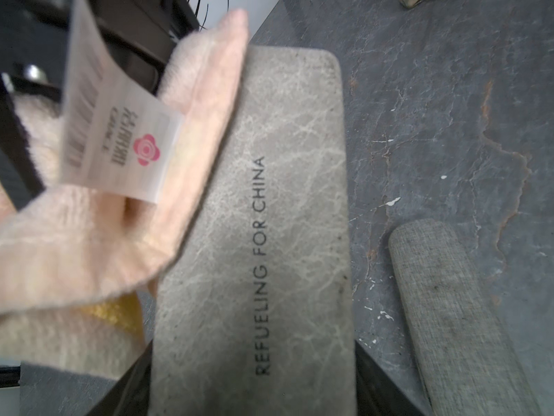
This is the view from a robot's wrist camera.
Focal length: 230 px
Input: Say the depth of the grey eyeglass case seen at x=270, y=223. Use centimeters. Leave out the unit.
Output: 7.9
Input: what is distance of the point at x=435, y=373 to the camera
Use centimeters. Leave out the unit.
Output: 18.5
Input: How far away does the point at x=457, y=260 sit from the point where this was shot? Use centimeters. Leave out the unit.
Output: 21.2
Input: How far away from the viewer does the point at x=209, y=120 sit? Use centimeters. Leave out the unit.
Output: 7.8
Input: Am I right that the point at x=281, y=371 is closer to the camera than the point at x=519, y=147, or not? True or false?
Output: true
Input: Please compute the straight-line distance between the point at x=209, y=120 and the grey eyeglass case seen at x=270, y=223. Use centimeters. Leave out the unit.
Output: 3.9
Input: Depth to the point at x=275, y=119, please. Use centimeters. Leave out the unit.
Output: 8.8
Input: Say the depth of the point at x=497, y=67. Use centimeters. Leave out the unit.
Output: 30.4
